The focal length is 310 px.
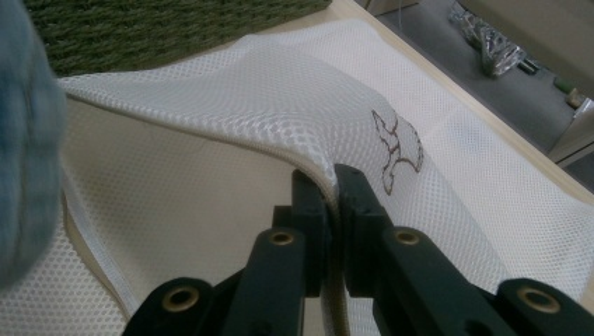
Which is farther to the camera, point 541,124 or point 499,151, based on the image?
point 541,124

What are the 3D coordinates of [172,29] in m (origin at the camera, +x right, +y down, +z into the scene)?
(-0.111, -0.126, 0.273)

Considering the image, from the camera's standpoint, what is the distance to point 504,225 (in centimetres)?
28.9

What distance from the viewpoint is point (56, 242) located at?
0.584 ft

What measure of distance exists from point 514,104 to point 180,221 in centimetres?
222.4

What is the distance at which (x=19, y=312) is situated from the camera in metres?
0.16

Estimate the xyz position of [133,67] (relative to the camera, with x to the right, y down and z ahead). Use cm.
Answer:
(-14.5, -9.0, 27.0)

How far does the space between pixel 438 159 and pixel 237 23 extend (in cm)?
25.4

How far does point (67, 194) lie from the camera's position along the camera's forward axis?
0.19 m

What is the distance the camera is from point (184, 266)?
0.651 feet

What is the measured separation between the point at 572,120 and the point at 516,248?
7.415 ft

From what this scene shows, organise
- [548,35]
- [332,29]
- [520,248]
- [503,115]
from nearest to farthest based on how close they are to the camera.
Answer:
[520,248], [332,29], [548,35], [503,115]

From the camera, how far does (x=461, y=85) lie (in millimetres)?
1823

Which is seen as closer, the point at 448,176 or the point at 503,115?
the point at 448,176

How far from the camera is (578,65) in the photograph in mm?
1361

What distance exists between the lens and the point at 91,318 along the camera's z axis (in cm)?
16.7

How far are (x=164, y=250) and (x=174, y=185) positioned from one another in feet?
0.14

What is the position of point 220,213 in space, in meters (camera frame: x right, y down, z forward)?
(-0.054, 0.032, 0.219)

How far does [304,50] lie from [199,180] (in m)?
0.21

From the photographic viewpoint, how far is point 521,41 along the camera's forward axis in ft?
4.74

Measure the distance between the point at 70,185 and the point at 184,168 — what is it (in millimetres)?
68

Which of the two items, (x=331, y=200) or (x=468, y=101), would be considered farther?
(x=468, y=101)

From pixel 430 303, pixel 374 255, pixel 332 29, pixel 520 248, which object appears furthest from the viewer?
pixel 332 29
